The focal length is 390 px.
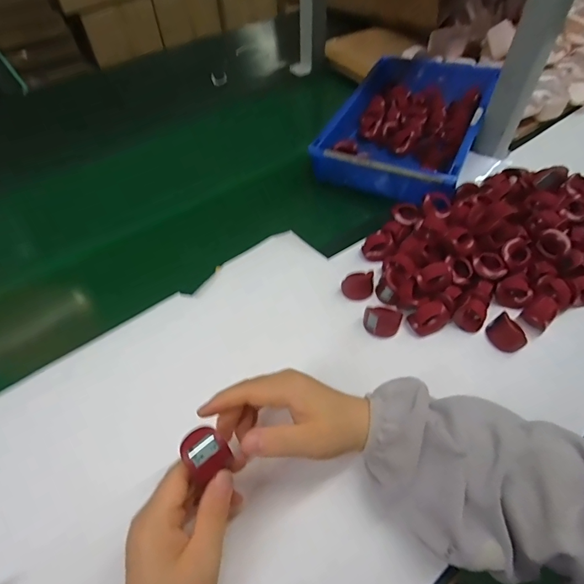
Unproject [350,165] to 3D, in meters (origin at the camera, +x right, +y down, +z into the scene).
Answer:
(0.081, -0.176, 0.545)

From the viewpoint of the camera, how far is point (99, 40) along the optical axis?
82.70 inches

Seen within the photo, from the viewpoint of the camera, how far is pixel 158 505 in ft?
0.889

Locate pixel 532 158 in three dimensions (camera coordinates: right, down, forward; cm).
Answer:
(67.0, -37.3, 108.9)

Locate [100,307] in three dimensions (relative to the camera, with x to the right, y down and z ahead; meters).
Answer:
(-0.703, 0.055, 1.448)

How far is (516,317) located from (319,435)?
0.286m

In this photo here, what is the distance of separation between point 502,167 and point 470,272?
0.798ft

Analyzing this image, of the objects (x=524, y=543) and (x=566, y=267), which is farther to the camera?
(x=566, y=267)

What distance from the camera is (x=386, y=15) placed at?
34.29 inches

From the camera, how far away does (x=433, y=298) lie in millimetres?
431

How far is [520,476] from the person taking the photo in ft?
0.935

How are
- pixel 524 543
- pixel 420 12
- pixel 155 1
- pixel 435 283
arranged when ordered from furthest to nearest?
pixel 155 1 > pixel 420 12 > pixel 435 283 > pixel 524 543

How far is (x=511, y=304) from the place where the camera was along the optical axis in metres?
0.450

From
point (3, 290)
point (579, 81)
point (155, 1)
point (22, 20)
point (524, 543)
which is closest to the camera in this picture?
point (524, 543)

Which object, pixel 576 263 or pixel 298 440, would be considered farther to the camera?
pixel 576 263

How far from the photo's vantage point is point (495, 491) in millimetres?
287

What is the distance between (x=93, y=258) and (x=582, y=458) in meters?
1.433

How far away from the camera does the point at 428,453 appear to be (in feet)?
0.977

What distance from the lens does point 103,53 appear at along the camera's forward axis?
2.175 metres

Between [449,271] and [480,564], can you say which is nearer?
[480,564]

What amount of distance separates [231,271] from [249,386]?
22.0 centimetres

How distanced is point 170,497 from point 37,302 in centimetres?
130.4

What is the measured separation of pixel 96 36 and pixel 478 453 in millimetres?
2613
